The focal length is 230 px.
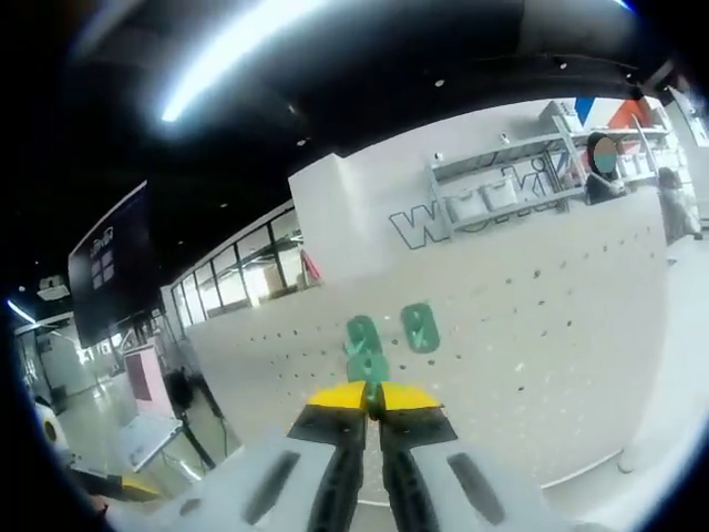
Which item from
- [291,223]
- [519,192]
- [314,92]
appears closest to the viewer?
[314,92]

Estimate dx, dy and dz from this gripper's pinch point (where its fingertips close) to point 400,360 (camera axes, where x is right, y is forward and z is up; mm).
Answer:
(16, 68, -23)

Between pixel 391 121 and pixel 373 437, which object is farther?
pixel 391 121

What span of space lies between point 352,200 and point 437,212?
3.208ft

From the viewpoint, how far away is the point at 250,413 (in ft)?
0.962

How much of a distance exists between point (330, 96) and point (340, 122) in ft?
1.347

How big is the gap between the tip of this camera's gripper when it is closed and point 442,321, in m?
0.072

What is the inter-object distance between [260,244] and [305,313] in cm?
429.7

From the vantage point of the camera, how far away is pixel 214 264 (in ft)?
15.003

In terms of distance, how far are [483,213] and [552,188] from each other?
1230mm

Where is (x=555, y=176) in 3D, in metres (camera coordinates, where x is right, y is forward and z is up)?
(2.163, 1.914, 1.104)

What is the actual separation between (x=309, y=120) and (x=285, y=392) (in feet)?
8.101

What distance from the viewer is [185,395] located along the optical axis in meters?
2.189

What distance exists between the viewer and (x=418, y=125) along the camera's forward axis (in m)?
2.430

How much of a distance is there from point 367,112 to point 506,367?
8.495 ft

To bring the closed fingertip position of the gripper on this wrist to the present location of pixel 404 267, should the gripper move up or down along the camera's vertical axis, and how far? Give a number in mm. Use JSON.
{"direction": "up", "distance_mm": 59}

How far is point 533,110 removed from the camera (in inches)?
71.51

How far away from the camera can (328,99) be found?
1.749m

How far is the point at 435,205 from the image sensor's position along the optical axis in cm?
246.3

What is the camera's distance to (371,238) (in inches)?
107.73

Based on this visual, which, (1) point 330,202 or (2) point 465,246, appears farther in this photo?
(1) point 330,202

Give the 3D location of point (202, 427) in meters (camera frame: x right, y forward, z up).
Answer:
(-1.800, 1.608, -1.675)

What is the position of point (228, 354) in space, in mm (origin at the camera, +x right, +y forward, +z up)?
(-205, 282, -120)

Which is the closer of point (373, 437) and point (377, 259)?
point (373, 437)

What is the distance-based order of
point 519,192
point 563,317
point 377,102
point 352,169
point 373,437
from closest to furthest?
point 563,317, point 373,437, point 377,102, point 519,192, point 352,169

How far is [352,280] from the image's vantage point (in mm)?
201

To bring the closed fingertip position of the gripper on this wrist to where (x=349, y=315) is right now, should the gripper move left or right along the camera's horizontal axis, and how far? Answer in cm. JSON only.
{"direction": "left", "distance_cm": 2.9}
